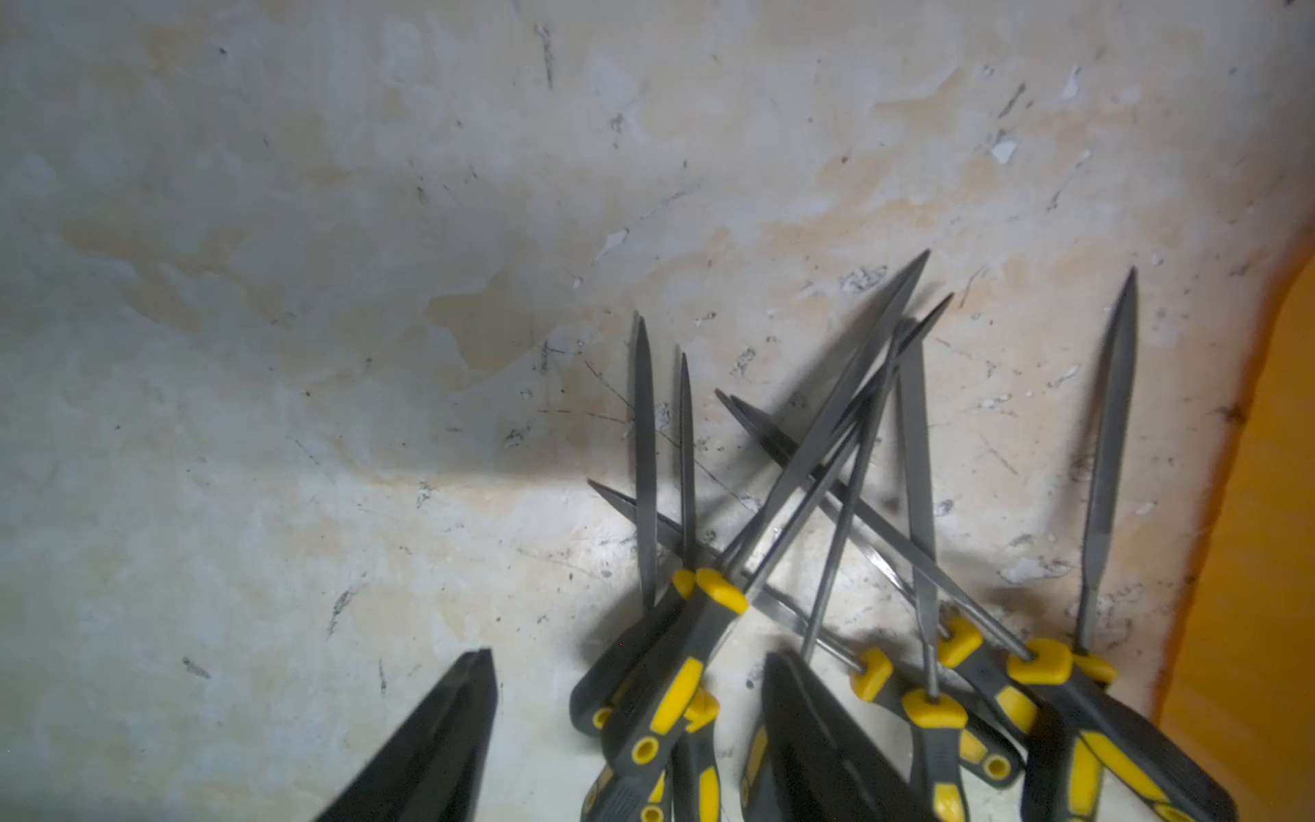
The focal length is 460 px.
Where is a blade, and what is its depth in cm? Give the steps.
Location: (1120, 344)
Opposite edges: (1086, 652), (1129, 273)
Apparent size = sqrt((1129 - 1086)^2 + (652 - 273)^2) = 381 px
Actual size ≈ 11.6 cm
Depth = focal length * actual size / apparent size = 460 * 11.6 / 381 = 14.0 cm
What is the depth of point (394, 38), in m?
0.14
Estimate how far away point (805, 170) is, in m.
0.14
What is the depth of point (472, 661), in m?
0.09
